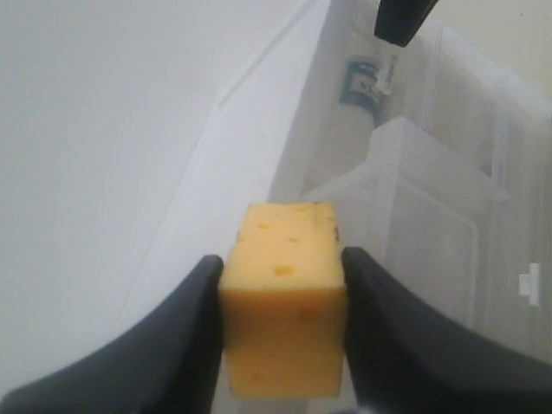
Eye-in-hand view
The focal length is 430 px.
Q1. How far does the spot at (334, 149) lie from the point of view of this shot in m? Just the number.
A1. 0.256

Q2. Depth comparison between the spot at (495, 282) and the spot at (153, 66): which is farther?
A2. spot at (153, 66)

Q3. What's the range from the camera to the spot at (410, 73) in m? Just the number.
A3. 0.305

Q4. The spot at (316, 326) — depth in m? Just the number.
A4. 0.080

